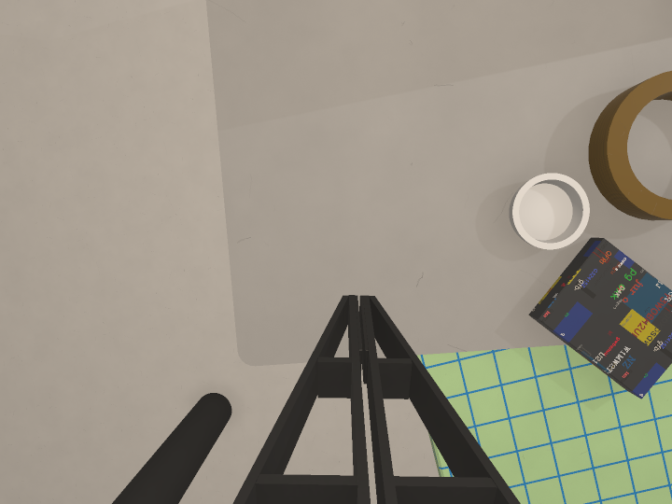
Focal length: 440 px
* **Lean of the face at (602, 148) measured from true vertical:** 1°
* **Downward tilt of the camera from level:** 86°
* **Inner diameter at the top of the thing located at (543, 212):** 5 cm
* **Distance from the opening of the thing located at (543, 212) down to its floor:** 1 cm
